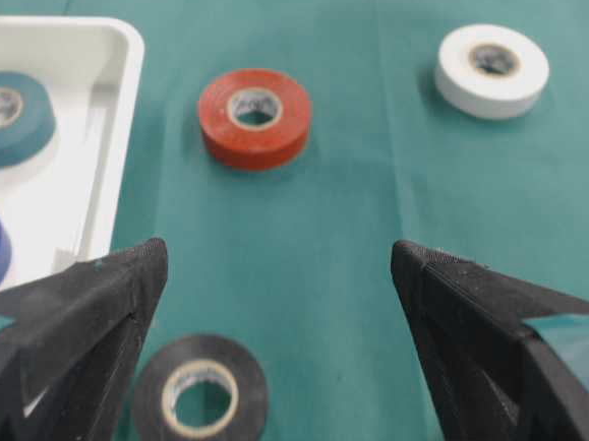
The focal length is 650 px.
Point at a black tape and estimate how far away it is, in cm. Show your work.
Location: (191, 350)
Endpoints: (135, 387), (267, 391)
Span in the image = sqrt((267 - 135)**2 + (391 - 387)**2) = 132 px
Actual span ~ 6.5 cm
Distance = focal length * actual span / span in the image = 650 * 6.5 / 132 = 32.0 cm
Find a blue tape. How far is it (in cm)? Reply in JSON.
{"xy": [3, 108], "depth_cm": 42.3}
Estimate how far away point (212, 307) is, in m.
0.360
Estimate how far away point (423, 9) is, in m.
0.508
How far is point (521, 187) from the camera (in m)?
0.411
